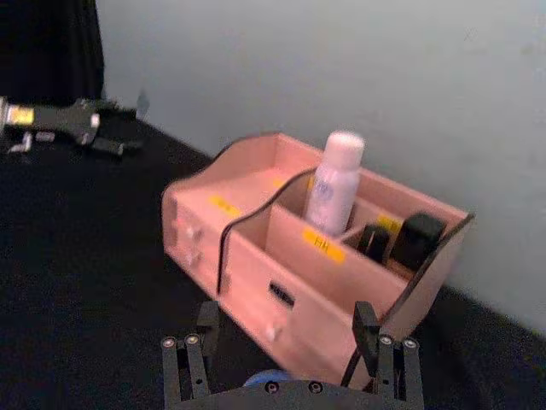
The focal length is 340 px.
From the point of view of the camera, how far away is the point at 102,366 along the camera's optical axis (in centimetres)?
29.1

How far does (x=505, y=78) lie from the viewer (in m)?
0.35

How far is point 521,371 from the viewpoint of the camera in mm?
336

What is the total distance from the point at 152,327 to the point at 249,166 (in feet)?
0.80

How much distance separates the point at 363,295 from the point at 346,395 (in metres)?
0.21

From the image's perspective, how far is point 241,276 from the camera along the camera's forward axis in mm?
337

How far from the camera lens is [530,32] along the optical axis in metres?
0.33

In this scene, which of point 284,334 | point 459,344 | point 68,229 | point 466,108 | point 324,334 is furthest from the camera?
point 68,229

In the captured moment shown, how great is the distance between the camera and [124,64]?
35.53 inches

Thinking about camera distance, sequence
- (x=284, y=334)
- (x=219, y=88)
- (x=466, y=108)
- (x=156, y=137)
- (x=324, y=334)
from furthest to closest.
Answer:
(x=156, y=137)
(x=219, y=88)
(x=466, y=108)
(x=284, y=334)
(x=324, y=334)

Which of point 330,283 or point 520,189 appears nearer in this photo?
point 330,283

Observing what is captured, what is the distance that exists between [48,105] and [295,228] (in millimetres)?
928

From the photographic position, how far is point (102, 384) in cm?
27.7

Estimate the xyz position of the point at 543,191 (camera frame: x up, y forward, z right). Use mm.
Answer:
(14, 361, 295)

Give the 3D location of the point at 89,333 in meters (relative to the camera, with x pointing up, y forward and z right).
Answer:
(-0.122, 0.316, -0.173)

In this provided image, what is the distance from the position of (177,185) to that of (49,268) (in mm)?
173

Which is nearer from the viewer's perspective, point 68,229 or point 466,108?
point 466,108

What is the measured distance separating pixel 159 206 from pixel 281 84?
284mm

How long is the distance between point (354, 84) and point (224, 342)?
0.38 meters

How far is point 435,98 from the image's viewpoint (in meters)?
0.41

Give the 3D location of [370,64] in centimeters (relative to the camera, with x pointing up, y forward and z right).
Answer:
(18.9, 45.0, 13.4)

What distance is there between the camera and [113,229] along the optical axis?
463 millimetres

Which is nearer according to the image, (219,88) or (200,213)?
(200,213)
